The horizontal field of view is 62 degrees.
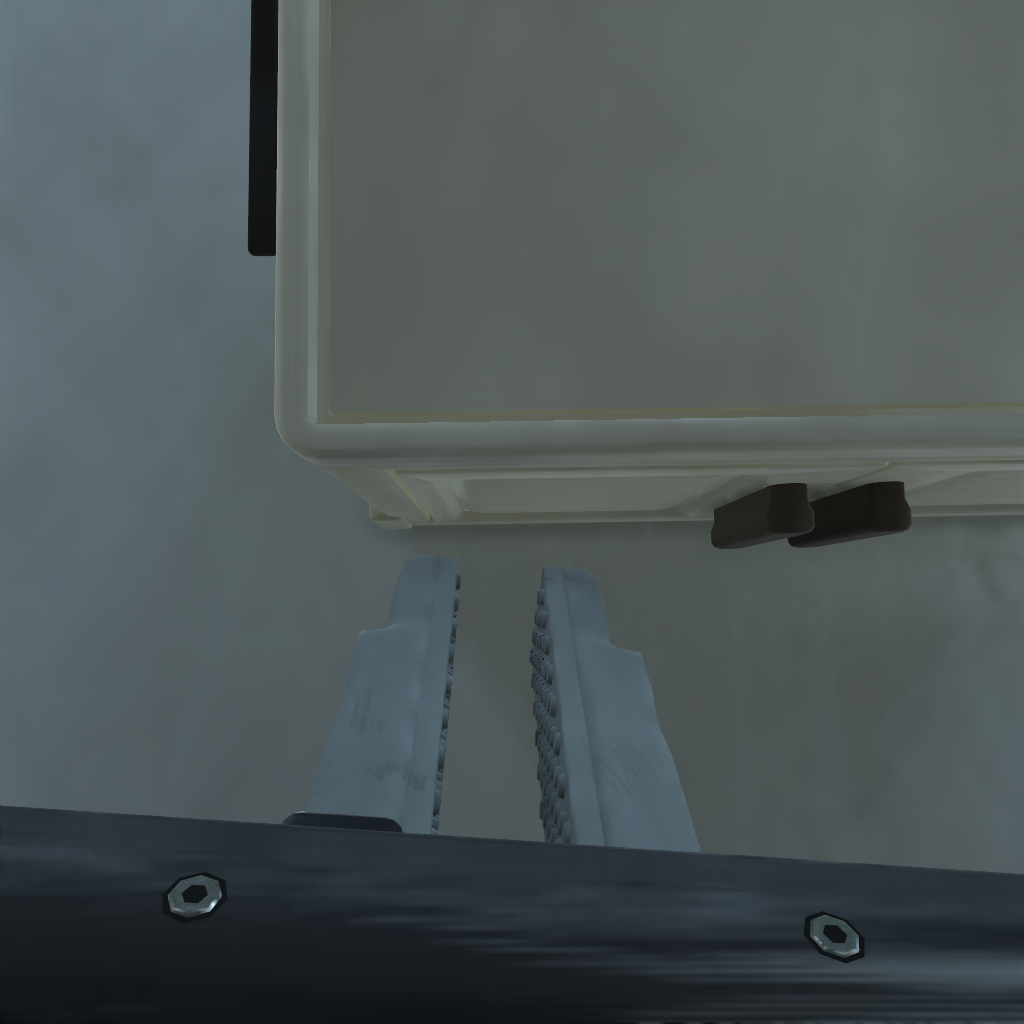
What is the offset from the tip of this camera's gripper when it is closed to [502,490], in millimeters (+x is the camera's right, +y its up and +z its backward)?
(1, 24, -57)

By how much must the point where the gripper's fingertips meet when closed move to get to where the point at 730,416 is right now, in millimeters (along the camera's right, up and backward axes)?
(47, 37, -7)

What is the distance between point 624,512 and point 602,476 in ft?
0.32

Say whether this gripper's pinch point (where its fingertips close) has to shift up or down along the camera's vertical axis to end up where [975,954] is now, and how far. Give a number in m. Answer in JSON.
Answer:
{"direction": "down", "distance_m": 0.017}

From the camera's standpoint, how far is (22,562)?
315 millimetres

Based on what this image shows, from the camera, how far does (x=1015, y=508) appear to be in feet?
0.95

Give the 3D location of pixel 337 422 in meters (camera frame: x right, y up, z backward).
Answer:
(-0.035, 0.018, -0.169)

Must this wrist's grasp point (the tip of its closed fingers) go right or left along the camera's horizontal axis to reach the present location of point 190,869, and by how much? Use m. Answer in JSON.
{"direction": "left", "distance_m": 0.023}

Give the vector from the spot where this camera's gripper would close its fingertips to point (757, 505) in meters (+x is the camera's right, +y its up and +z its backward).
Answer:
(0.068, 0.020, -0.061)

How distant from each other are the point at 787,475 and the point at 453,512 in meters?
0.11

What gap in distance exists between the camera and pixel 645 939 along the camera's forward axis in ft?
0.22

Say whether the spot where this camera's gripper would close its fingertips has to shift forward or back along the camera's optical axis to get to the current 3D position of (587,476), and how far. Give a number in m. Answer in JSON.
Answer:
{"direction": "forward", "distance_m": 0.028}

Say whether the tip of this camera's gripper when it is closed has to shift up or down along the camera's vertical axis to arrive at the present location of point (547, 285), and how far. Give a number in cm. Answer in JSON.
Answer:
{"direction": "up", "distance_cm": 6.4}

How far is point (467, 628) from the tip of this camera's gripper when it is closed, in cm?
15.5

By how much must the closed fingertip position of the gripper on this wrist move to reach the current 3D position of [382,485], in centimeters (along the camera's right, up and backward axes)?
(-2.8, 2.5, -4.2)

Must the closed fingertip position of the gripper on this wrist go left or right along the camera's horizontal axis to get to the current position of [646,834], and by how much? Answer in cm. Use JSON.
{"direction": "right", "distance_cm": 1.8}

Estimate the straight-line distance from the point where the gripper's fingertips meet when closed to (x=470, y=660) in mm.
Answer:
156

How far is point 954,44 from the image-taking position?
17.7 centimetres

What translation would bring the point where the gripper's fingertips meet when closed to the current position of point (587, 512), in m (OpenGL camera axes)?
(0.029, 0.018, -0.123)

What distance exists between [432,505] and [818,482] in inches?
4.09
